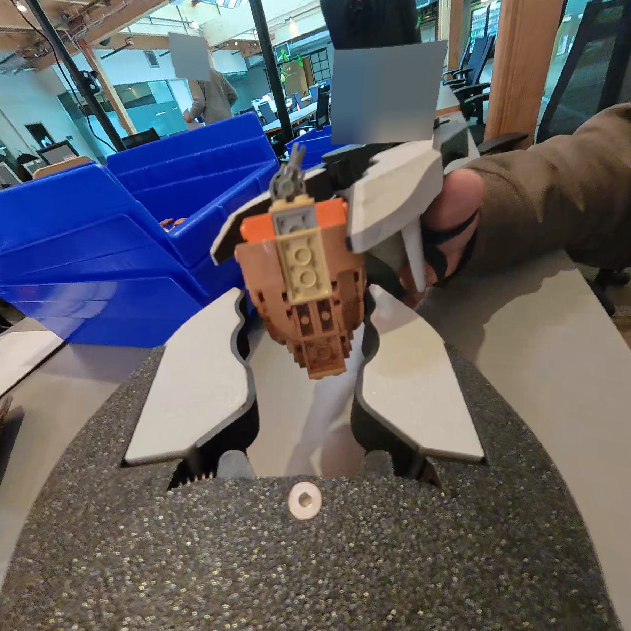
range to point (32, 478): 21.8 centimeters
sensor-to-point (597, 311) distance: 22.2 centimeters
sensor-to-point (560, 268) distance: 26.7 centimeters
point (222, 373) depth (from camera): 8.0 centimeters
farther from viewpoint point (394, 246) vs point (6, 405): point (6, 405)
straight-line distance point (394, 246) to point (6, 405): 38.0 centimeters
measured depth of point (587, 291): 23.9 centimeters
